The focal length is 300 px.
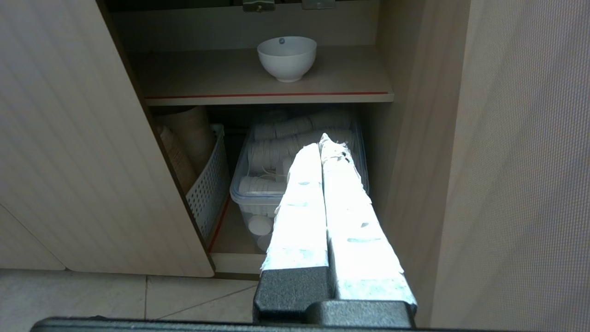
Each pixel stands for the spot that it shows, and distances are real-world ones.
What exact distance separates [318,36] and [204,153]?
1.398 feet

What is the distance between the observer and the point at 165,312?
75.4 cm

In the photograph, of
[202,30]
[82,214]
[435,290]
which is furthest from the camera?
[202,30]

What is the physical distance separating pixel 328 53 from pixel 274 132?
255 millimetres

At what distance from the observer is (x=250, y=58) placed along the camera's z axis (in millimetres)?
694

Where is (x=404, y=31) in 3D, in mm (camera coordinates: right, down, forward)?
(165, -207, 448)

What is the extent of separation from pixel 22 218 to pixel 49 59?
46.1 centimetres

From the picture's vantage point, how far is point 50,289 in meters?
0.817

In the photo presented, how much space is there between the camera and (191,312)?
0.751 meters

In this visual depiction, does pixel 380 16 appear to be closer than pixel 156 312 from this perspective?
Yes

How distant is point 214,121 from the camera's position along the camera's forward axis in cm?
100.3

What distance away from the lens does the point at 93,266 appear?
0.781m

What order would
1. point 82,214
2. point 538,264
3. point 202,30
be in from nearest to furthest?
1. point 538,264
2. point 82,214
3. point 202,30

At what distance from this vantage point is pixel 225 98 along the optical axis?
1.837ft

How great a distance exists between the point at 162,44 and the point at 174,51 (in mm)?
42

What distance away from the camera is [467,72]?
0.271 meters

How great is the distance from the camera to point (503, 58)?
22.3cm

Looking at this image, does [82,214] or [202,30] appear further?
[202,30]

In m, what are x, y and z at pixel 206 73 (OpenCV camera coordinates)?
(-0.195, -0.206, 0.648)

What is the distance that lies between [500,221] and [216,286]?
2.403 ft

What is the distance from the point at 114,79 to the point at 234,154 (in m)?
0.599

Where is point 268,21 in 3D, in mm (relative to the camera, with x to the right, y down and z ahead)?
(-66, -350, 710)
